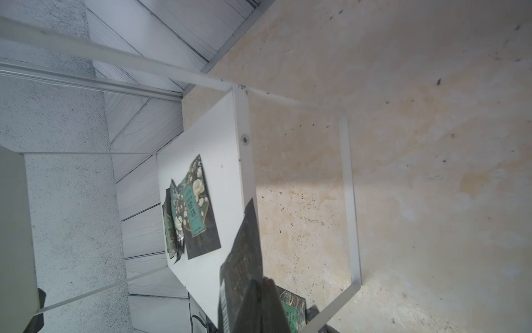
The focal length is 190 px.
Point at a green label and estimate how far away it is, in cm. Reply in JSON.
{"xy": [198, 228], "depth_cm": 19.9}
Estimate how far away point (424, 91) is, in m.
0.173
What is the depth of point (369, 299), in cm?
22.7
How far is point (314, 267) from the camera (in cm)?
29.0
